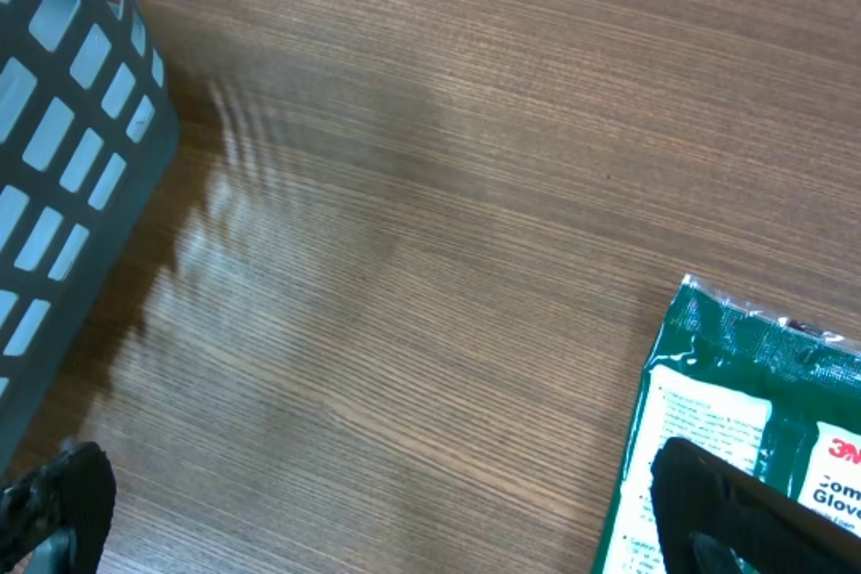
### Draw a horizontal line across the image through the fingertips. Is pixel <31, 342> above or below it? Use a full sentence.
Pixel <31, 342> appears above the fingertips in the image.

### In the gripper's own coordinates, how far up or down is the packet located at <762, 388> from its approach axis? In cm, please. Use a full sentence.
For the arm to point straight at the packet located at <762, 388>, its up/down shift in the gripper's frame is 7.1 cm down.

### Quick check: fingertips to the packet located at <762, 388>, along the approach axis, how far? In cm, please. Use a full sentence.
Moving straight along its axis, the tool tip reaches the level of the packet located at <762, 388> after 12.0 cm.

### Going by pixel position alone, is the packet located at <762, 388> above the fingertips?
Yes.

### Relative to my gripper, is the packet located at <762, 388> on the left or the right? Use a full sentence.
Relative to the end effector, the packet located at <762, 388> falls on the right.

